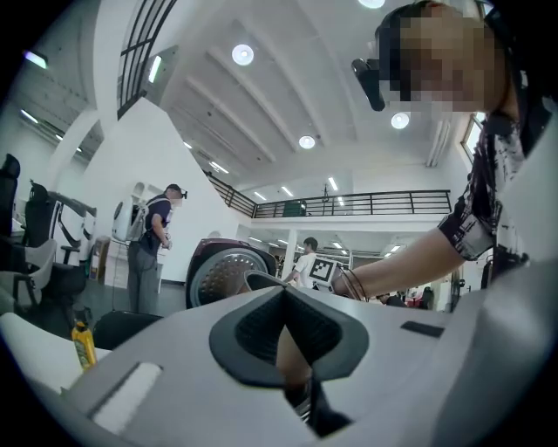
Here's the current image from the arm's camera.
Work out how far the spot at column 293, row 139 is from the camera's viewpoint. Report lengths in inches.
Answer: Close to 215.5 in.
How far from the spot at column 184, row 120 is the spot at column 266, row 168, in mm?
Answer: 4956 mm
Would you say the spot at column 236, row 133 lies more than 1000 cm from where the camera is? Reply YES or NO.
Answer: NO
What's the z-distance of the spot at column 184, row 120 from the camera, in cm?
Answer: 440.6 cm from the camera.
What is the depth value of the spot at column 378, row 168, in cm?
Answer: That's 397.8 cm.
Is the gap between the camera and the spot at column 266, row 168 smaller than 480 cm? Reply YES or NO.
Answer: NO
